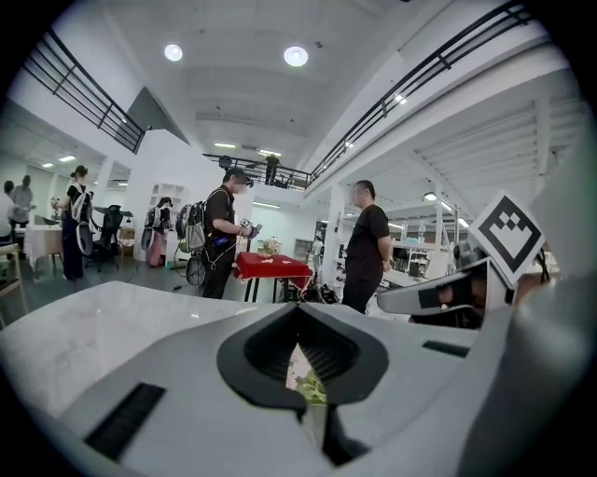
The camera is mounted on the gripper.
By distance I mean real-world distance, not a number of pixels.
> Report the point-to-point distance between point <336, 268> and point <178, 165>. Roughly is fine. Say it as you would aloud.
Four hundred forty-four centimetres
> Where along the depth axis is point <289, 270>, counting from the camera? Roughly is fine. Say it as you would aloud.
One hundred forty-seven centimetres
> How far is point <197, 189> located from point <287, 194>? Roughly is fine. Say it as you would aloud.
Three hundred centimetres
